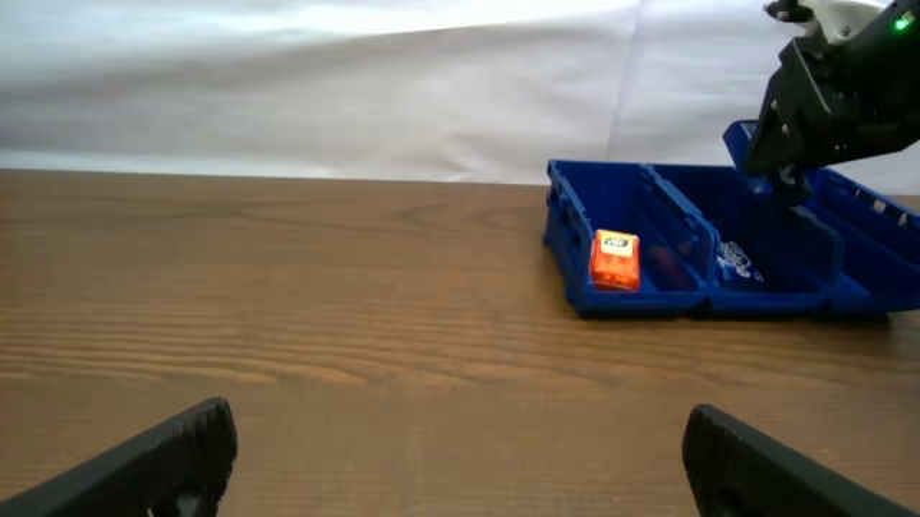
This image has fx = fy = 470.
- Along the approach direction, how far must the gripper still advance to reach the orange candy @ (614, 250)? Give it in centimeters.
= 29.3
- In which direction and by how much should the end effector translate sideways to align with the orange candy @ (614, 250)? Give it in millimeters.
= right 120
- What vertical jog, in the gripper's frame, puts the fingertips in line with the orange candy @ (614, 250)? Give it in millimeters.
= down 95
